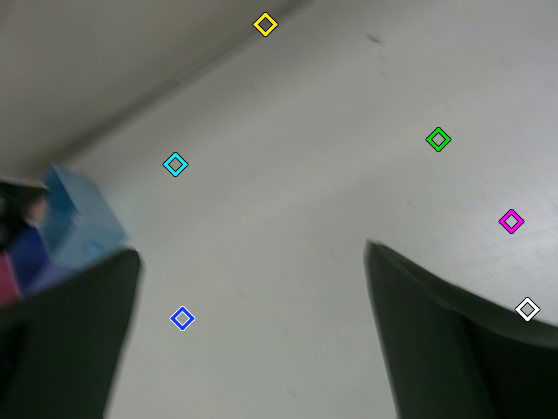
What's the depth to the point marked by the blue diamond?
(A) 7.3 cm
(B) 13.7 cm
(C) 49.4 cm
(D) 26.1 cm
C
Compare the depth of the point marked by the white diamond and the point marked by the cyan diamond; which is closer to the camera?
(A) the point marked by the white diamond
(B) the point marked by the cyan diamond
A
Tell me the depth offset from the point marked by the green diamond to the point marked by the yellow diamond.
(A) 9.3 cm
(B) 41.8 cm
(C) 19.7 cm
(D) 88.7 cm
C
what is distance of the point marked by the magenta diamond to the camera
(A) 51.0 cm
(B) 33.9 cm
B
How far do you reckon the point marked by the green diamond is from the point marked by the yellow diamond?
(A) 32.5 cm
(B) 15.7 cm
A
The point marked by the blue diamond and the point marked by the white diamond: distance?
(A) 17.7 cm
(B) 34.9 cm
B
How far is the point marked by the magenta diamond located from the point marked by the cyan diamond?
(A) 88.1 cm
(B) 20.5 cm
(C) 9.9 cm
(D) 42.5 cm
D
